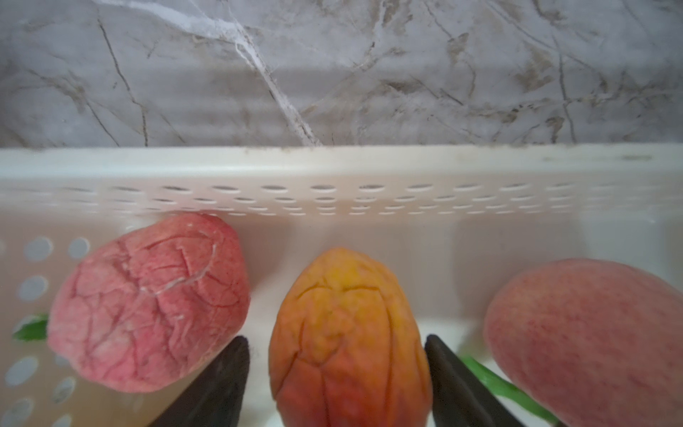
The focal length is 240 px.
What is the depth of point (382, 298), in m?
0.084
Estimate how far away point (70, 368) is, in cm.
11.1
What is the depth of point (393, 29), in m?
0.154
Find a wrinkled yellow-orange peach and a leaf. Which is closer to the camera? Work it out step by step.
Wrinkled yellow-orange peach: pixel (347, 358), depth ≈ 7.3 cm
Leaf: pixel (501, 387), depth ≈ 10.8 cm
Comparison: 7.3 < 10.8
Closer to the camera: wrinkled yellow-orange peach
